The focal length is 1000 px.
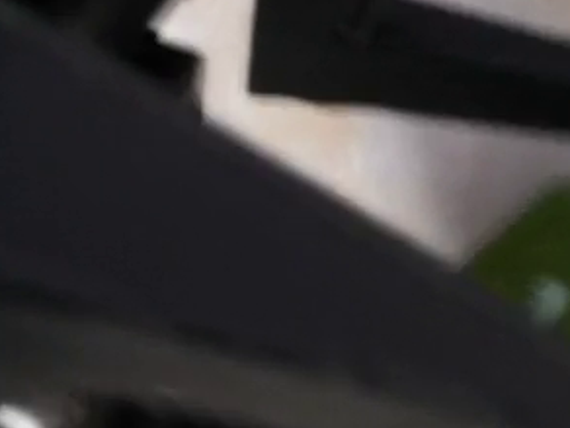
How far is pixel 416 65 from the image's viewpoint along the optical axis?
5.56 inches

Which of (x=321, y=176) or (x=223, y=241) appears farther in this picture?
(x=321, y=176)

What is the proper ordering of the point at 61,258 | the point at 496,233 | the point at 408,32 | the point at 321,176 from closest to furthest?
the point at 61,258 → the point at 496,233 → the point at 408,32 → the point at 321,176

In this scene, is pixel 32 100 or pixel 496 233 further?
pixel 496 233

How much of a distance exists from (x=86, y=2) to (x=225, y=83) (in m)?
0.130

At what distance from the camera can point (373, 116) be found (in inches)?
7.14

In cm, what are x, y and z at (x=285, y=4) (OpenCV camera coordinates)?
(0.0, -3.0, 14.2)

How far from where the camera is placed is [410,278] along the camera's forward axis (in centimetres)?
6.8

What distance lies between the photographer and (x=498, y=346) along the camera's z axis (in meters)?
0.069

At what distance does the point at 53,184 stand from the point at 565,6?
4.76 inches

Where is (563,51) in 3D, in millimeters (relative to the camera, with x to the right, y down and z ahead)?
(38, -22, 133)

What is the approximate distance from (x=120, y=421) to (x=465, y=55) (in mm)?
72

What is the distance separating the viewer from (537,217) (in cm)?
11.7

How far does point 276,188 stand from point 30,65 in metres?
0.018

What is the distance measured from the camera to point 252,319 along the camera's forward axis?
0.201 ft

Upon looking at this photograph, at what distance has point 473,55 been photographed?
0.137m

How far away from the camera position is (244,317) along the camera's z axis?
6.1 cm

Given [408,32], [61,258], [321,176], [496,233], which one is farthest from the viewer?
[321,176]

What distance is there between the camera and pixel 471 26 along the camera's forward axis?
0.140 metres

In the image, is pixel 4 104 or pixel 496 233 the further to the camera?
pixel 496 233

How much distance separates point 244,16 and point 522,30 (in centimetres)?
9.9

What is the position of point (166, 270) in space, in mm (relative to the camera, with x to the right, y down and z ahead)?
(-7, 3, 60)

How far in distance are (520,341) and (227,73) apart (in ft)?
0.520
